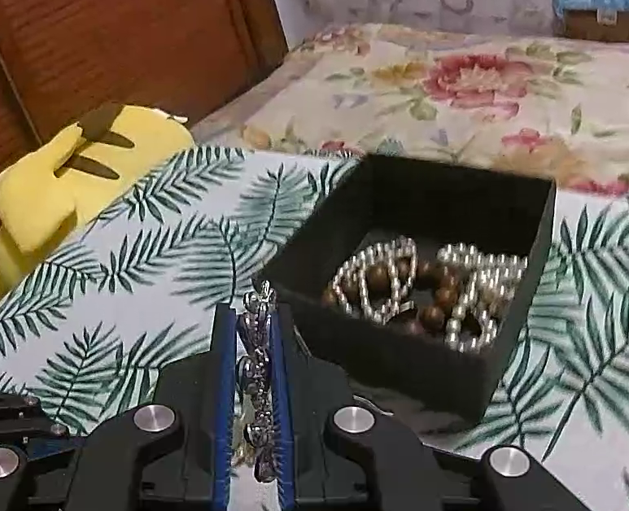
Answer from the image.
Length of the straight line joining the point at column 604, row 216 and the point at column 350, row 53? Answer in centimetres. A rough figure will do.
115 centimetres

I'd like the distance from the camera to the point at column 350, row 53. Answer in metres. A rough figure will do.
1.31 metres

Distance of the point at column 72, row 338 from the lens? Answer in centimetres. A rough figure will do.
34 centimetres

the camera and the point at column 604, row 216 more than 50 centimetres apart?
no

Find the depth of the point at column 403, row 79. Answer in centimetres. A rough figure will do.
119 centimetres

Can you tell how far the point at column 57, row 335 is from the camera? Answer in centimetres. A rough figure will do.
34 centimetres

